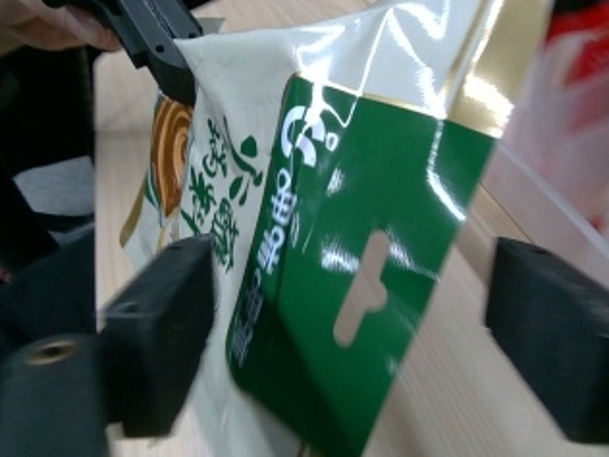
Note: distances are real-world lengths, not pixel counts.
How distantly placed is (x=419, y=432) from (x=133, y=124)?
1.049ft

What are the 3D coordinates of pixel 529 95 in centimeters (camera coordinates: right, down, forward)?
(8.8, -5.2, 16.3)

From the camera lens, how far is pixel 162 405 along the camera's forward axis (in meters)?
0.069

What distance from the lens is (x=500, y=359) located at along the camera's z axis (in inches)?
6.61

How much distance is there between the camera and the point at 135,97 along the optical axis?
38.4 centimetres

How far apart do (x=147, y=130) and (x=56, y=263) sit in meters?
0.126

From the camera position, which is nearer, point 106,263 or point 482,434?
point 482,434

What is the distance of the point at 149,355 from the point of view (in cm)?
6.5

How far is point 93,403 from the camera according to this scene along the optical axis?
0.053 metres

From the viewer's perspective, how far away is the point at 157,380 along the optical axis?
0.220ft

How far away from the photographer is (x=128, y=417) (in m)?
0.068

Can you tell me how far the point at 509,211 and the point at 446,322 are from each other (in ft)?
0.210

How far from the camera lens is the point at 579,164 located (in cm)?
15.5

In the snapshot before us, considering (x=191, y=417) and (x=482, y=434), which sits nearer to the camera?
(x=482, y=434)

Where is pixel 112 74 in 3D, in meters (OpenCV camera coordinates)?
(-0.194, -0.156, 0.425)

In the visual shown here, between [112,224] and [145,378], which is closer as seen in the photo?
[145,378]

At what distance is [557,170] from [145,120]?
0.311m

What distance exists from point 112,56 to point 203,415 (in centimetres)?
41.1

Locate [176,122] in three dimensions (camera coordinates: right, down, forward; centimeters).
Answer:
(-5.1, -4.3, 16.9)

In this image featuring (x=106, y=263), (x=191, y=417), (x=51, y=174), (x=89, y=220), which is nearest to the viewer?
(x=191, y=417)

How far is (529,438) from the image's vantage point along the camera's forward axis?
0.150 m

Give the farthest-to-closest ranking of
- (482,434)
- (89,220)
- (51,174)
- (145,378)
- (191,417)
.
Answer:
1. (51,174)
2. (89,220)
3. (191,417)
4. (482,434)
5. (145,378)

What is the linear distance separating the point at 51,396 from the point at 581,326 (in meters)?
0.078
